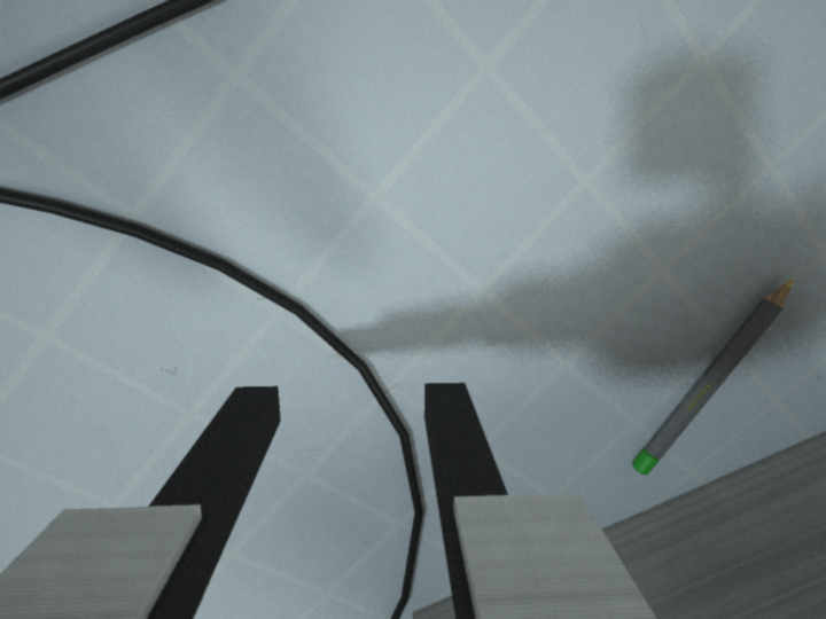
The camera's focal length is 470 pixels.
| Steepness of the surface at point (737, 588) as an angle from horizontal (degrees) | 90° |
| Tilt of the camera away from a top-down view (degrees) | 26° |
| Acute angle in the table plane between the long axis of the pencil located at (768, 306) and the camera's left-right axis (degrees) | 62° |
